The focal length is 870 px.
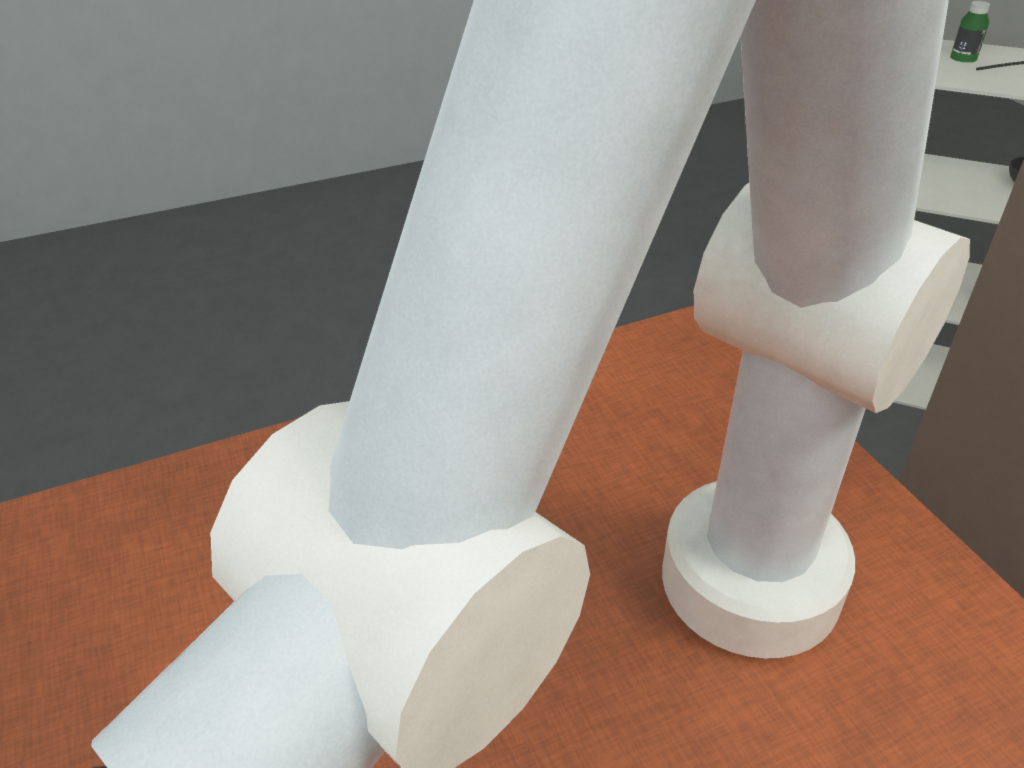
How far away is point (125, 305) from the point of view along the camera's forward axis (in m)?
2.25

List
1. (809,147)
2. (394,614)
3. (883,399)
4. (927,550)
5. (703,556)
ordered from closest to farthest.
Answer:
(394,614)
(809,147)
(883,399)
(703,556)
(927,550)

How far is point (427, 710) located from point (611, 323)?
88mm

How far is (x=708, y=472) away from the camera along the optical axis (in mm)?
473

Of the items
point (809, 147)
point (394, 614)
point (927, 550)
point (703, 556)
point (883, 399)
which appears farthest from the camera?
point (927, 550)

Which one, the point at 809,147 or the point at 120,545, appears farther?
the point at 120,545

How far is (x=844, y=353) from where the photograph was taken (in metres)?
0.28

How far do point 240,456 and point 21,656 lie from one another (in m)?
0.14

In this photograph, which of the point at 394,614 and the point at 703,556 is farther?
the point at 703,556

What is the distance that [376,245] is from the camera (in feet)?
8.04

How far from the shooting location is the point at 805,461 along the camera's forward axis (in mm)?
327

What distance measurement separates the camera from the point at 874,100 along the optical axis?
210 mm

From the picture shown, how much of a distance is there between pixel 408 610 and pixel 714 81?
117mm

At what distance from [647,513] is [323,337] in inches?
69.60

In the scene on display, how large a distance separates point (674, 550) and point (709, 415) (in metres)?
0.14

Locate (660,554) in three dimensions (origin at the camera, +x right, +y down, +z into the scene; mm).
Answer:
(74, 84, 431)

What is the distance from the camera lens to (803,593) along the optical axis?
370 mm

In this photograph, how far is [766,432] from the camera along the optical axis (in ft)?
1.07

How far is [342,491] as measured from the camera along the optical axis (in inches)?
7.42

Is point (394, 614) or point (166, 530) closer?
point (394, 614)

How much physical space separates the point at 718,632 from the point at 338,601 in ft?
0.80

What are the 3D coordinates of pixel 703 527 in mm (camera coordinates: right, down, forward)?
(88, 66, 398)

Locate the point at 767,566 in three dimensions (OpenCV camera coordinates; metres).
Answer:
(0.108, 0.077, 0.368)
